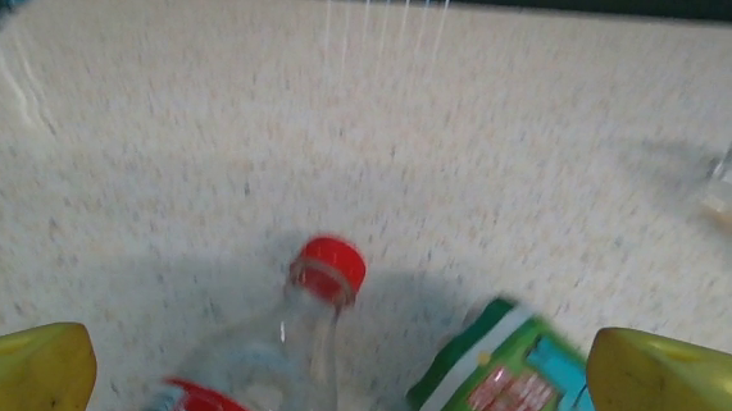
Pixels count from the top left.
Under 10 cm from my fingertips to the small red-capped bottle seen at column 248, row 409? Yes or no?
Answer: Yes
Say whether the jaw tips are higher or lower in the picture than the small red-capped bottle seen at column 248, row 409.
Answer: Higher
